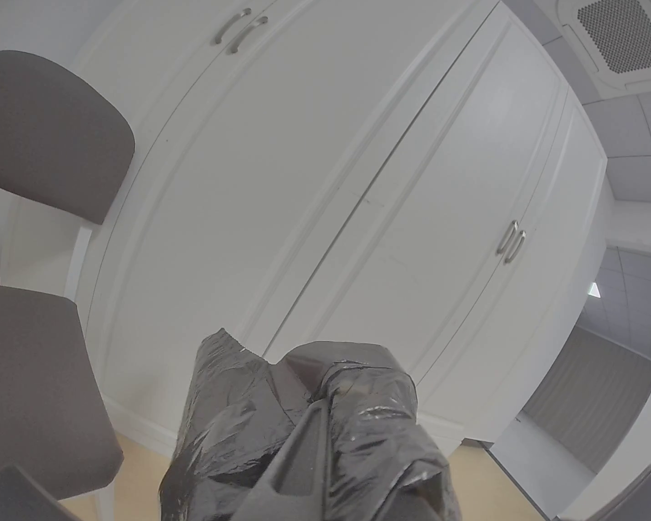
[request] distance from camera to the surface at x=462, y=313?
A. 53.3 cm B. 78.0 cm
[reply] A. 53.3 cm
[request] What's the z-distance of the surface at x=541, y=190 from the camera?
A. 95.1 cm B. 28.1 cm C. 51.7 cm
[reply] C. 51.7 cm
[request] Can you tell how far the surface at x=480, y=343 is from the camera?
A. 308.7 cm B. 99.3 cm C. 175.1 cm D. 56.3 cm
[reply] D. 56.3 cm
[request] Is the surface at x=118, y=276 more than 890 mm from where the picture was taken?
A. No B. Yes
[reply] A. No
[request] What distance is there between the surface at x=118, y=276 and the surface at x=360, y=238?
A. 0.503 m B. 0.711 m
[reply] A. 0.503 m
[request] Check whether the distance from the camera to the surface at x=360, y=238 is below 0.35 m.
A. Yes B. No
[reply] B. No
